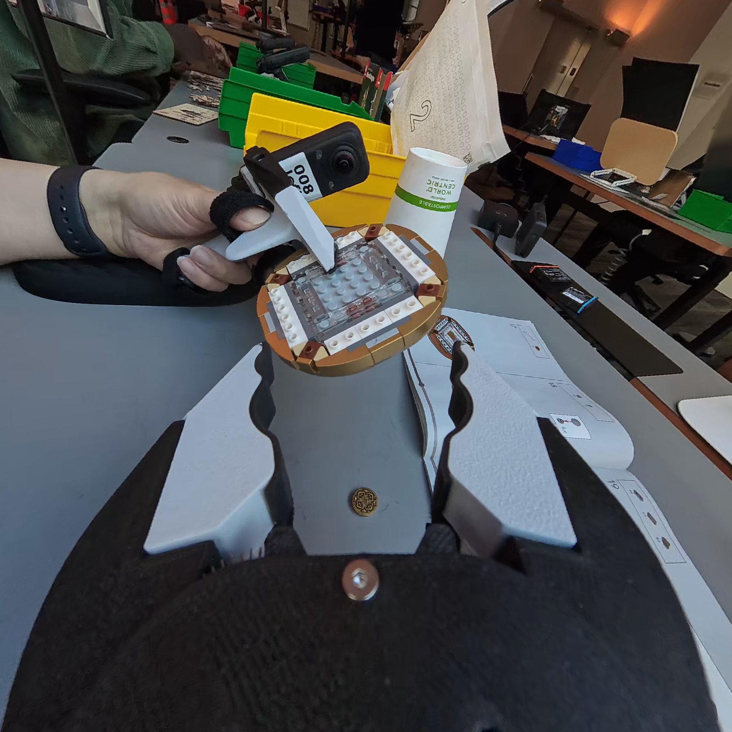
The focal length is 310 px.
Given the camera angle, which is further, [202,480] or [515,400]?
[515,400]

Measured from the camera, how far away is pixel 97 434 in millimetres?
178

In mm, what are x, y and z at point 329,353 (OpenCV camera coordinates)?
(-17, -6, 139)

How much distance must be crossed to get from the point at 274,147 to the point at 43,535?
1.270ft

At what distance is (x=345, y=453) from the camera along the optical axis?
0.671 ft

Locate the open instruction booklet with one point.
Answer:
[514, 377]

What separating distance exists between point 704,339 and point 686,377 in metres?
1.602

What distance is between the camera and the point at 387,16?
380.1 centimetres

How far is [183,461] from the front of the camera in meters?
0.075

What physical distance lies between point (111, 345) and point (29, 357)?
0.043 m

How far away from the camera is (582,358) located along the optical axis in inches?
13.75

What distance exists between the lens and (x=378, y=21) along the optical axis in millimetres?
3912

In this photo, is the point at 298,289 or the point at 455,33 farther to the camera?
the point at 455,33

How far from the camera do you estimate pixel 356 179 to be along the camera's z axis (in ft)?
0.905

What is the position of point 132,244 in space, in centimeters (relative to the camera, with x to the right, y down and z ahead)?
(-17.2, -9.0, 22.6)

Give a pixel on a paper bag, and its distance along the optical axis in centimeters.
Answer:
(444, 92), 42.4 centimeters

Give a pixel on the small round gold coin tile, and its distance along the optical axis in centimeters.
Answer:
[364, 502], 18.3 centimeters

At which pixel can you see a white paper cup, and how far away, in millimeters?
[430,202], 314 millimeters

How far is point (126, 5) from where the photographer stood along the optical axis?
76.5 cm

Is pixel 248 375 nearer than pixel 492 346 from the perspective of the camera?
Yes

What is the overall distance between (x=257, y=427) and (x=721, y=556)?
1.067 feet
